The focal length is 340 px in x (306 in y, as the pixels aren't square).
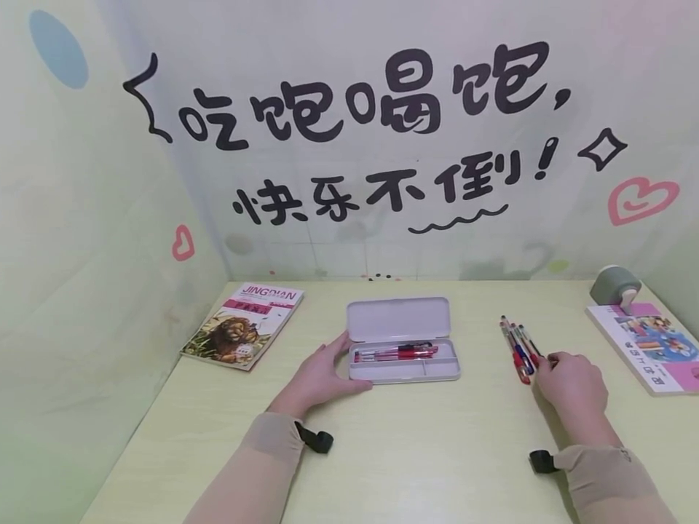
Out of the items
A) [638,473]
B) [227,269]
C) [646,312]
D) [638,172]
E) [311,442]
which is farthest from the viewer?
[227,269]

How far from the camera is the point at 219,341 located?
0.70 m

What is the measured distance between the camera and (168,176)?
25.02 inches

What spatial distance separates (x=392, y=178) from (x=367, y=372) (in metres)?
0.39

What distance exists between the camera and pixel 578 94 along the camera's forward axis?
497 millimetres

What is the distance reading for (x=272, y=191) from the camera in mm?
668

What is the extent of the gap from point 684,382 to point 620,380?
0.08m

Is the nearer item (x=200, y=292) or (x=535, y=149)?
(x=535, y=149)

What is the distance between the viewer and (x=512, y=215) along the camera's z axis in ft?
2.15

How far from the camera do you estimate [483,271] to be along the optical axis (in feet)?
2.52

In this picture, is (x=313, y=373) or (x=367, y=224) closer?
(x=313, y=373)

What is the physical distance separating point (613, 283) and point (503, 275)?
0.21 meters

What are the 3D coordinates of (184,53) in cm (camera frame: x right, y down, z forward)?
(-24.9, -35.0, 52.3)

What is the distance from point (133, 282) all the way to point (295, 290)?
0.33m

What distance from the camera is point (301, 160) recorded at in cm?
61.4

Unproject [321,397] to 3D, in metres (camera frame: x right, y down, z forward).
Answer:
(-0.045, 0.242, 0.551)

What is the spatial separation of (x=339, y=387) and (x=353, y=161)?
0.43 meters

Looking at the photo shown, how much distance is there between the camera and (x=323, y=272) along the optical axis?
2.732ft

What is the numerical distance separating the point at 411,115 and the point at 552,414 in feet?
1.79

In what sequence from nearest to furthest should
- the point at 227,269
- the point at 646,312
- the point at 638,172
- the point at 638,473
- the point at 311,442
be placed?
the point at 638,473 → the point at 311,442 → the point at 638,172 → the point at 646,312 → the point at 227,269

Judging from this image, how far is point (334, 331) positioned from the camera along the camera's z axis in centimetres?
70.6

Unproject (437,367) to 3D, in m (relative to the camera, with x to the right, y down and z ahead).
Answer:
(0.158, 0.210, 0.603)

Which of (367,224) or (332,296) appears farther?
(332,296)
